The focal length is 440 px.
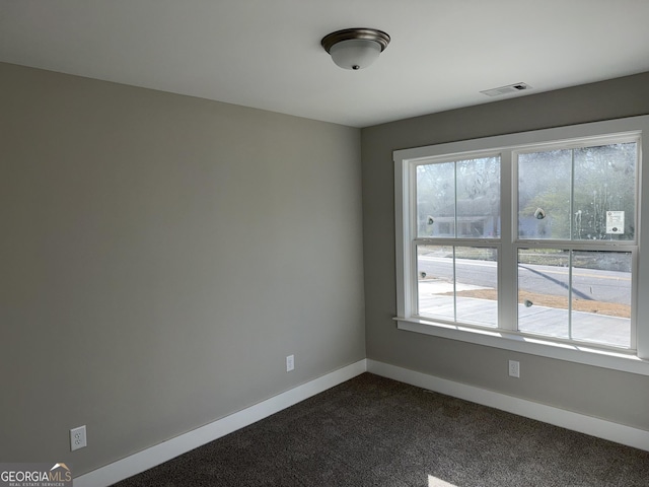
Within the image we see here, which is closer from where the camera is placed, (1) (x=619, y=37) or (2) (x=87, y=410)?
(1) (x=619, y=37)

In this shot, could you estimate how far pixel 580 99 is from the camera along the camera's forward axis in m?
2.92

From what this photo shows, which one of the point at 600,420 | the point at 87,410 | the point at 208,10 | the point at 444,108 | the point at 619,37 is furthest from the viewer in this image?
the point at 444,108

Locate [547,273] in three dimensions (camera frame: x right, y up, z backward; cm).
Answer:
(163, -22, -322)

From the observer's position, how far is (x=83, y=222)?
8.13ft

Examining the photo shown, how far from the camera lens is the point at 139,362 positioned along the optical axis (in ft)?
8.94

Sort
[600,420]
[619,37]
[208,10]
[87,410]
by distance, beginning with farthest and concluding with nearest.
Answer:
[600,420], [87,410], [619,37], [208,10]

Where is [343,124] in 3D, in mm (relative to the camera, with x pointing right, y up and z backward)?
(171, 1084, -4008)

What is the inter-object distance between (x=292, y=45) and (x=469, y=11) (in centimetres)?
80

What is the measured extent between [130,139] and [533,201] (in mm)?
2808

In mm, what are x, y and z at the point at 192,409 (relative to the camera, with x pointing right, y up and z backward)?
(-897, -1124, -2986)

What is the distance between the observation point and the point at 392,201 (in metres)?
4.02

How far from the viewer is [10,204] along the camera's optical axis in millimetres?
2232

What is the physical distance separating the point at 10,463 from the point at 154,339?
3.00 feet

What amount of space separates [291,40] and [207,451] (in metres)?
2.56

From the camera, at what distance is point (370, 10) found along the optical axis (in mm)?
1758

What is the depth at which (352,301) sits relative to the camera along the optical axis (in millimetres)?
4203

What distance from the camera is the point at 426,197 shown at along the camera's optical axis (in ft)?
12.8

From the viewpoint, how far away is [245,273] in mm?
3297

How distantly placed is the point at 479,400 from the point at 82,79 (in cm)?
355

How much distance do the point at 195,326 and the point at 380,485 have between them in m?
1.53

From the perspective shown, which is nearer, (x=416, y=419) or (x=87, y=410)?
(x=87, y=410)
